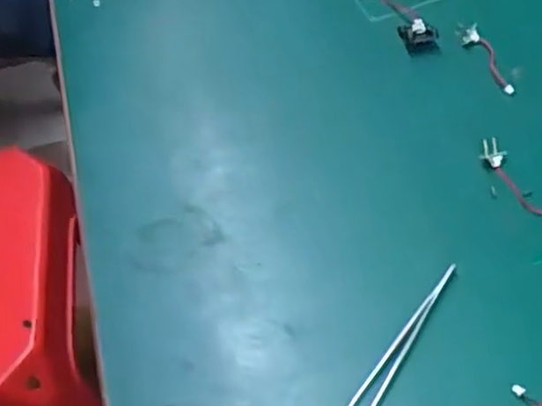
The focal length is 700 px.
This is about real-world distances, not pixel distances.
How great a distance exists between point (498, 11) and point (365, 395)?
0.293 metres

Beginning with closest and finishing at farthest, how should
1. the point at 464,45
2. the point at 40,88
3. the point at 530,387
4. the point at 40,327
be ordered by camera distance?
the point at 530,387, the point at 464,45, the point at 40,327, the point at 40,88

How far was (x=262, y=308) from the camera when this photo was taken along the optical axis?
1.194ft

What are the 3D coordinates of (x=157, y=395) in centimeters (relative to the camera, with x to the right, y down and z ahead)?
(-5.5, 9.3, 33.9)

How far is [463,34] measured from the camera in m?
0.464

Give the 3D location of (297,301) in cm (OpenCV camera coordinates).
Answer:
(1.4, 5.1, 36.5)

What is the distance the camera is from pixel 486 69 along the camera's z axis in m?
0.450

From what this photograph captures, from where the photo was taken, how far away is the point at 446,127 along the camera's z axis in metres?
0.425

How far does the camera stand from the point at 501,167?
1.317ft

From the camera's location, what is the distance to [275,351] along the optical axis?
349mm

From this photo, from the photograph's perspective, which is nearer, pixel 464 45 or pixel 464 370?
pixel 464 370

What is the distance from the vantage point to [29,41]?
92.0 centimetres

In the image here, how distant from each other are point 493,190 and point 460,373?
0.114 meters

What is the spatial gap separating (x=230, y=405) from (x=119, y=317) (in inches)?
2.98

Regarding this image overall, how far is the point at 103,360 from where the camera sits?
34.9 centimetres

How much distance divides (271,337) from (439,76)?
0.694ft

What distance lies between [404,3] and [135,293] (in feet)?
0.934

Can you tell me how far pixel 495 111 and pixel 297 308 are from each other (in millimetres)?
179

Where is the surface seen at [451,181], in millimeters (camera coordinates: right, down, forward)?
(102, -12, 399)

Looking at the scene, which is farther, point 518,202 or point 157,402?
point 518,202

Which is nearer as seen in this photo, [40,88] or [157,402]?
[157,402]

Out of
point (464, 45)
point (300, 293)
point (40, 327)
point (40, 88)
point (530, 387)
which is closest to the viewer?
point (530, 387)

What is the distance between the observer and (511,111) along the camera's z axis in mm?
428
